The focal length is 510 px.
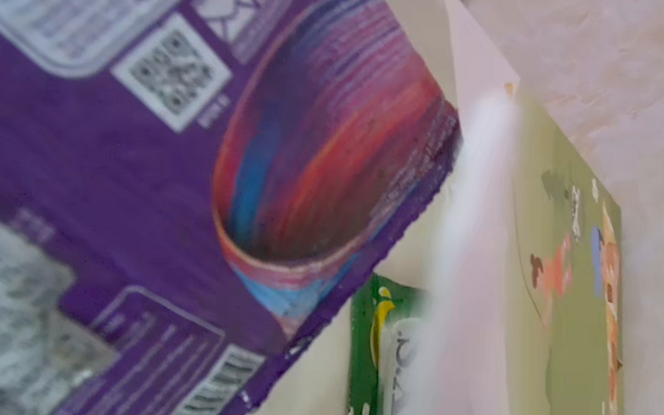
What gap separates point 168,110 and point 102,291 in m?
0.028

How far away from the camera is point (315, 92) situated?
0.318ft

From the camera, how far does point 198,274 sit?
9.6 cm

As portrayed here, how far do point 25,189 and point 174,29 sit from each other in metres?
0.027

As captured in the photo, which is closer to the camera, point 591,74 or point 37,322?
point 37,322

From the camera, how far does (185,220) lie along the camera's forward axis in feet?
0.296

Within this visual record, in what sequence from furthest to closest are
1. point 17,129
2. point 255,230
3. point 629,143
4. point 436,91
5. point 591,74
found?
point 591,74 > point 629,143 > point 436,91 > point 255,230 > point 17,129

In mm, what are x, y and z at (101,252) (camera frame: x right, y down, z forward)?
(-32, 5, 85)

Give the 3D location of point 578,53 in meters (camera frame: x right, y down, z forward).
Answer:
(0.200, -0.117, 0.370)

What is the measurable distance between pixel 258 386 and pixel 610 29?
379 millimetres

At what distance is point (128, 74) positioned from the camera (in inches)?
3.05

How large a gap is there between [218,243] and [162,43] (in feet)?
0.109

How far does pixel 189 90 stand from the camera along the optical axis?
0.083 m

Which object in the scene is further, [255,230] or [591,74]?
[591,74]

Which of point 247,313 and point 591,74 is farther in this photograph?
point 591,74

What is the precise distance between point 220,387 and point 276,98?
5.6 centimetres

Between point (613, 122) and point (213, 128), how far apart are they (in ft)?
1.140

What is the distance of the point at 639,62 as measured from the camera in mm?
342

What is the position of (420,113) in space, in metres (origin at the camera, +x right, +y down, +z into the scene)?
(0.022, -0.021, 0.118)

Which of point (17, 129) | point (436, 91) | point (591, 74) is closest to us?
point (17, 129)

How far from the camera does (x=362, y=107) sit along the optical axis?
10.5 cm

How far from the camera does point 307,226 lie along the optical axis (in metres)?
0.106

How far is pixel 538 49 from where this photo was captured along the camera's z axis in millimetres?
390
